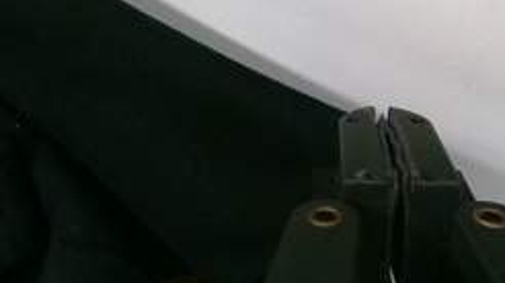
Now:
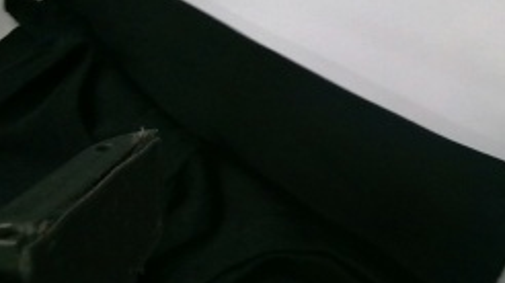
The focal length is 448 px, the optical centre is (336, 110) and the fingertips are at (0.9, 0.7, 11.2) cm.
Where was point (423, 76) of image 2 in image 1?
[349, 50]
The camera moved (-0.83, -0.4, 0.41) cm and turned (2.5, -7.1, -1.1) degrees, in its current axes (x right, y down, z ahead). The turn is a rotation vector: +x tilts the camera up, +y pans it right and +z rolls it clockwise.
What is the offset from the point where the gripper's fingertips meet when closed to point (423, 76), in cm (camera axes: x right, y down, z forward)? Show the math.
Same point in image 1: (349, 50)
Lens distortion: small
Corrected for the turn = (349, 50) rotated by (-2.5, 7.1, 1.1) degrees = (406, 70)
Shift in x = 406 - 423 = -17 px
Pixels from centre = 406 - 336 = 70 px
Depth = (focal length * move right - pixels from centre * move ahead) / shift = (448 * (-0.83) - 70 * 0.41) / (-17) = (-371.84 - 28.7) / (-17) = -400.54 / (-17) = 23.6 cm
Right of the camera = (x - centre x) * depth / focal length = (423 - 336) * 23.6 / 448 = 4.6 cm
Down from the camera = (y - centre y) * depth / focal length = (76 - 110) * 23.6 / 448 = -1.8 cm
From the fingertips = (right, down, depth) - fingertips = (4.6, -1.8, 23.6) - (0.9, 0.7, 11.2) = (3.7, -2.5, 12.4) cm
Is that point where the fingertips would close? no
